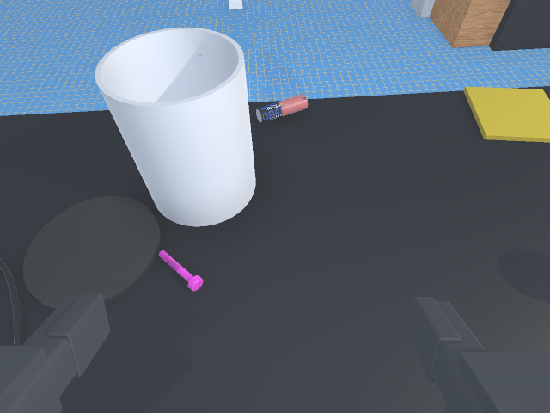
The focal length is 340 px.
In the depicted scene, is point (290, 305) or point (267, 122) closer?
point (290, 305)

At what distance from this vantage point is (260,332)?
20.7cm

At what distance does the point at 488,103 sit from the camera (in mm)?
333

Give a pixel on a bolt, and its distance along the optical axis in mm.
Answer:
(180, 270), 225 mm

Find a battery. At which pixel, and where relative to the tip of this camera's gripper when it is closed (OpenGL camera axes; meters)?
(281, 108), offset (0.012, 0.132, -0.200)

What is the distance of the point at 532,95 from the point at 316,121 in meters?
0.22

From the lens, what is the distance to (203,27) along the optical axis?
2.15m

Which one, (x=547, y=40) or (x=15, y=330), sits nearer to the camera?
(x=15, y=330)

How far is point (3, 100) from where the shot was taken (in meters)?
1.71

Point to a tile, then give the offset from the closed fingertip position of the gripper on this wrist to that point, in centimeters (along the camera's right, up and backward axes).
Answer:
[510,113], offset (23.1, 12.8, -20.0)

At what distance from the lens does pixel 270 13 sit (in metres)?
2.25

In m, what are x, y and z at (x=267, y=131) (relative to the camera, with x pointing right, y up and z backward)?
(-0.007, 0.071, -0.321)

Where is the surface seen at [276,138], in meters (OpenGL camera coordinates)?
(0.001, 0.062, -0.314)

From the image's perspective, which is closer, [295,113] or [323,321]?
[323,321]

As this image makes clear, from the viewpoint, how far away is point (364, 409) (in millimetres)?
181

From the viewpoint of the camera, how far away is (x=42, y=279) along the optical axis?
22.7 centimetres

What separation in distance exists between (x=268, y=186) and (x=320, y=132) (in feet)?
0.27

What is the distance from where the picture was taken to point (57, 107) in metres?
1.66

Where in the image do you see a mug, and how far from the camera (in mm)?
[189,133], 187 mm

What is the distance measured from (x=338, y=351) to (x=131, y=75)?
0.713 feet

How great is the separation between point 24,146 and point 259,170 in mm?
221
